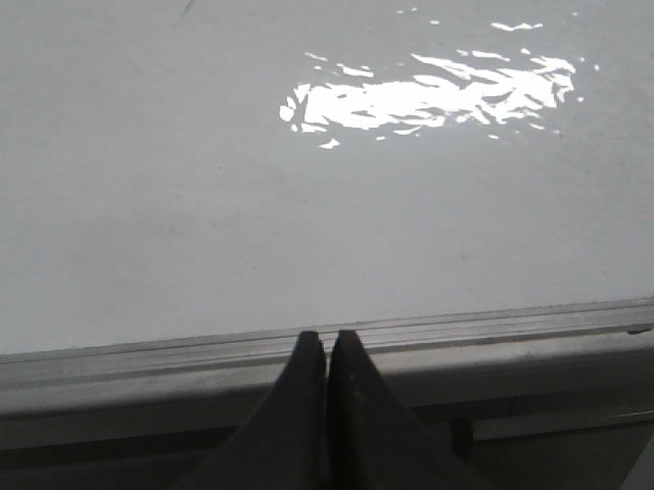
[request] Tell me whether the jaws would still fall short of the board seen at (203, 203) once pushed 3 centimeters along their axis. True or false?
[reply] True.
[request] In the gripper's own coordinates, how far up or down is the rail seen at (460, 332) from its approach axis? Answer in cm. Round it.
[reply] Down by 2 centimeters.
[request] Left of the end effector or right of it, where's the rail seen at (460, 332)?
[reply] Right.
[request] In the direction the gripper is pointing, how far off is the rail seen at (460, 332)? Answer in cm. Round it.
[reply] About 5 centimeters.
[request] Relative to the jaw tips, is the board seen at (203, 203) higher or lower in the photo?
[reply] Higher.
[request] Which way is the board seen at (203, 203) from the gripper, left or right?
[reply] Left.
